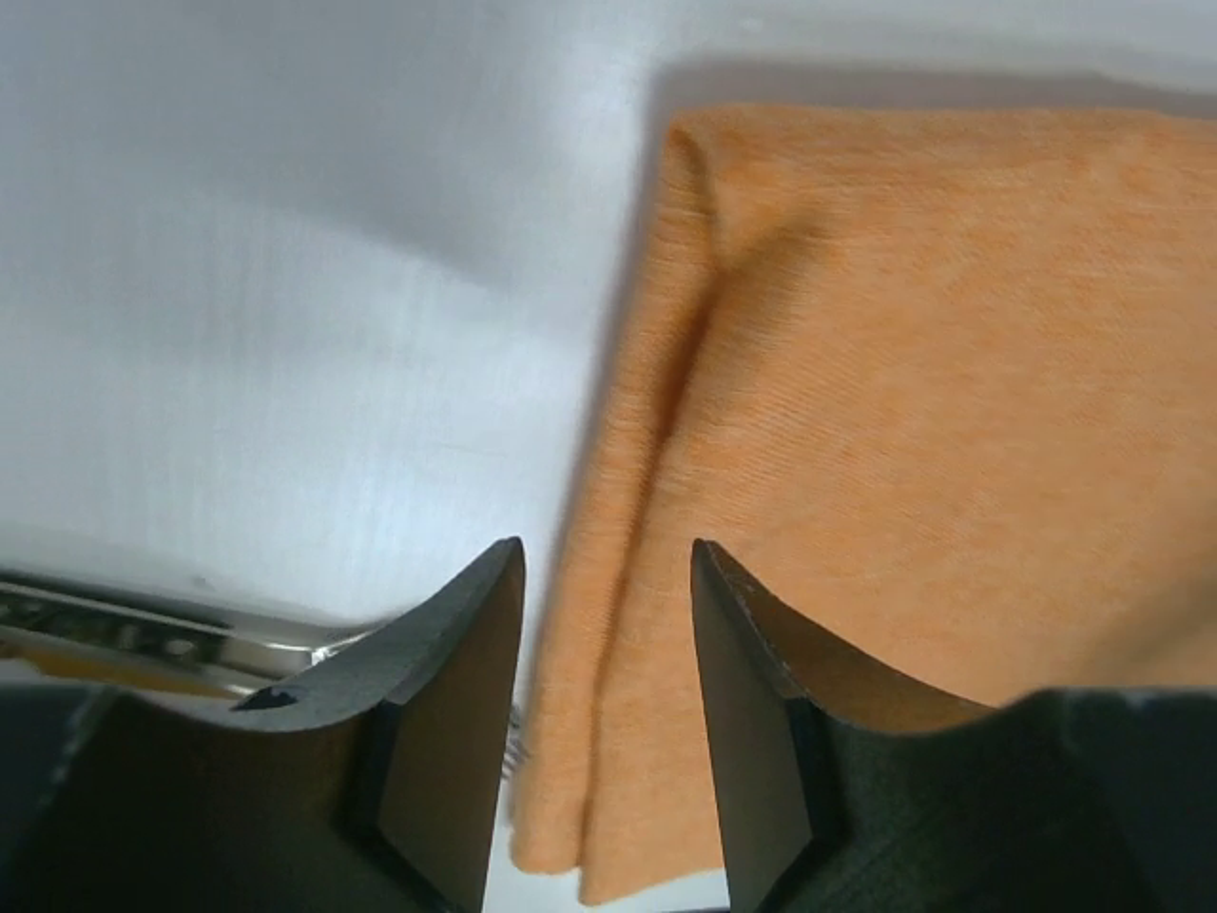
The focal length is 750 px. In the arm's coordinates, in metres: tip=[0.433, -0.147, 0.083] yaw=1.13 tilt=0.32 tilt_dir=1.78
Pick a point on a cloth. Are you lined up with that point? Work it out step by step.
Cloth: pixel (915, 375)
Going straight down, the gripper lands at: (523, 382)
Gap right in the image ≈ 0.106 m
Gap up in the image ≈ -0.001 m
Image right, in the arm's axes = (cos(yaw), sin(yaw)) = (cos(1.13), sin(1.13)) = (0.427, 0.904)
Image up, in the arm's axes = (-sin(yaw), cos(yaw)) = (-0.904, 0.427)
Move = gap right · image right + gap up · image up = 0.106 · (0.427, 0.904) + (-0.001) · (-0.904, 0.427) = (0.046, 0.095) m
Target = tip + move = (0.433, -0.147) + (0.046, 0.095) = (0.479, -0.052) m
Distance to move = √(0.046² + 0.095²) = 0.106 m
Lined up (within 0.02 m)? 0.106 ≥ 0.02, so no
